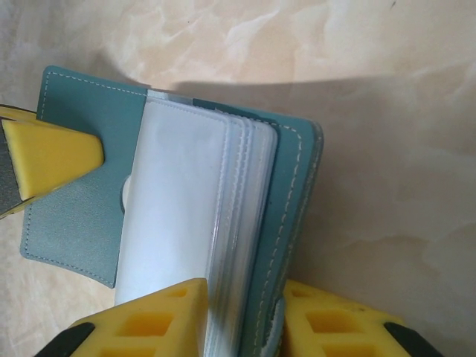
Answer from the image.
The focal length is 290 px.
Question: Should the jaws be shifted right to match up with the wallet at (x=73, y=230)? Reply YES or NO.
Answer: NO

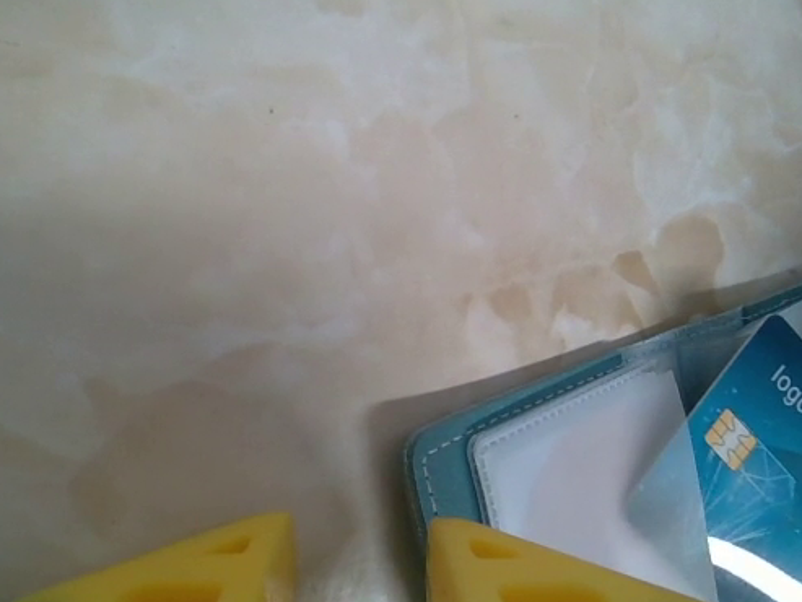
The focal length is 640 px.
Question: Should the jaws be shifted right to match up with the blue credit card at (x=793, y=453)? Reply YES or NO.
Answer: YES

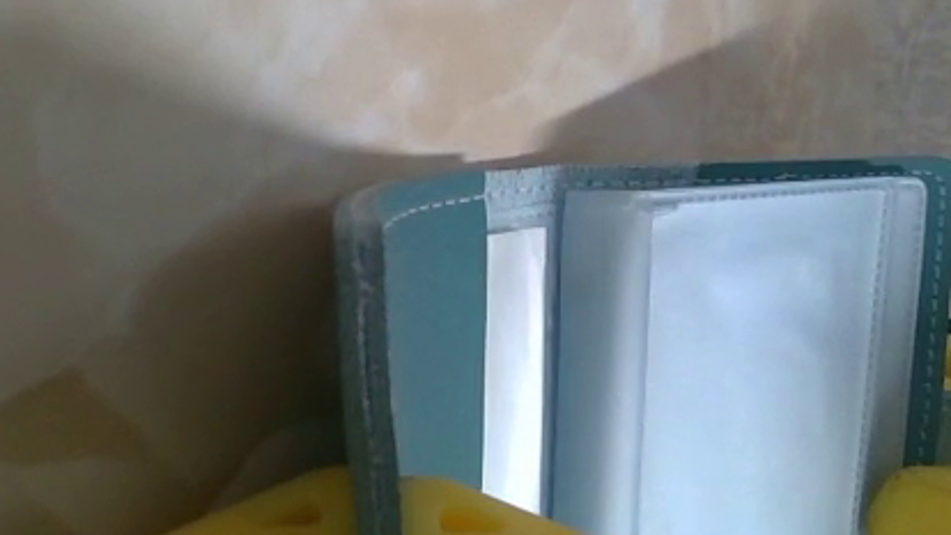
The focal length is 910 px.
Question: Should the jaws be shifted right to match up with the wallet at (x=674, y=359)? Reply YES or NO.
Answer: YES

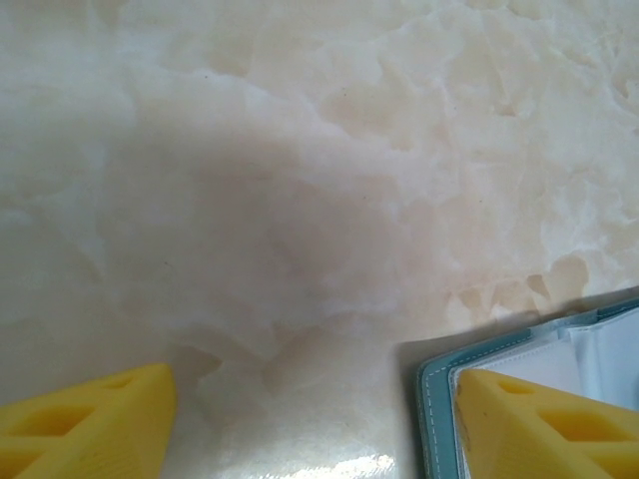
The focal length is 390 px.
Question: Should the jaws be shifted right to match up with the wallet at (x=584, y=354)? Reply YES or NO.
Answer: YES

